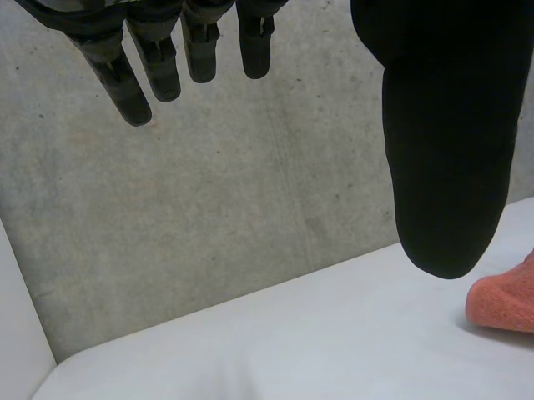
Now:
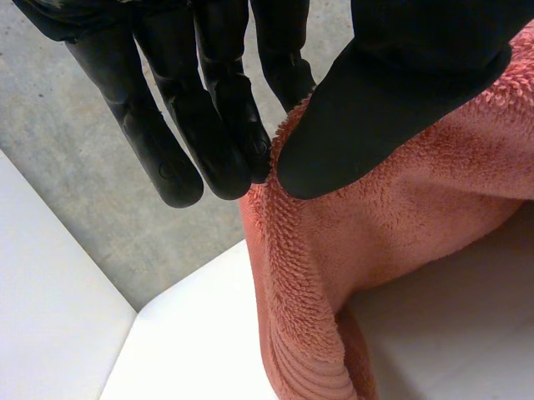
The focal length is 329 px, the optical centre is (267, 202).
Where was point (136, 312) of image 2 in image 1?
[56, 362]
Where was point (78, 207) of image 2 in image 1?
[36, 234]
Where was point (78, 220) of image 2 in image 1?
[31, 247]
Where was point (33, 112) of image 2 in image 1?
[27, 130]
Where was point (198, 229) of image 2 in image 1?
[153, 289]
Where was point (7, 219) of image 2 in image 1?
out of view
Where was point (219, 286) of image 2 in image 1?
[156, 362]
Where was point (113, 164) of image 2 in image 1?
[88, 201]
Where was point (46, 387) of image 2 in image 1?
out of view
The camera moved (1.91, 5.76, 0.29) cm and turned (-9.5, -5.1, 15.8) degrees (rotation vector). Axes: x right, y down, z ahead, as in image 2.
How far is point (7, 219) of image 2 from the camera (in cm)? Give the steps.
In image 1: out of view, so can't triangulate
Depth ≈ 54.2 cm
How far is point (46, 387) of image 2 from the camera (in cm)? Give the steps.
In image 1: out of view, so can't triangulate
Depth ≈ 42.9 cm
